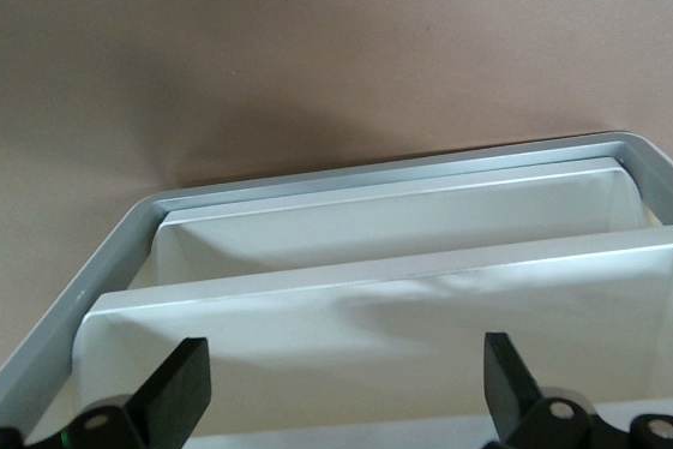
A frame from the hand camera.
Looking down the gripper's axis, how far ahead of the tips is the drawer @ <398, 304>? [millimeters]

25 millimeters

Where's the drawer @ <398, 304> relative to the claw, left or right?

Right

